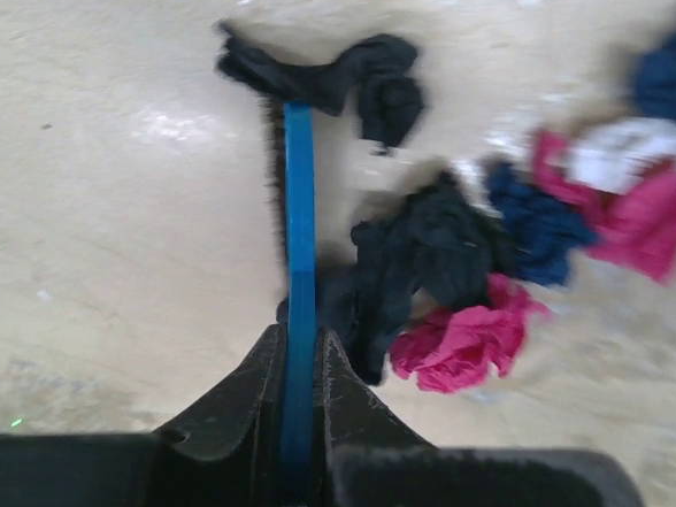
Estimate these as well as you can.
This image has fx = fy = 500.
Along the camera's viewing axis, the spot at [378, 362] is 0.241 m out.
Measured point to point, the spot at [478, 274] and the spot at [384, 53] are 0.100 m apart.
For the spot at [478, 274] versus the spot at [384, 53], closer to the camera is the spot at [384, 53].
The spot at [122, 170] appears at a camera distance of 0.232 m.
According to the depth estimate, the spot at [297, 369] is 0.118 m from the camera.
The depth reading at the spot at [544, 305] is 0.246 m.
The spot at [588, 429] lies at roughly 0.290 m from the camera.
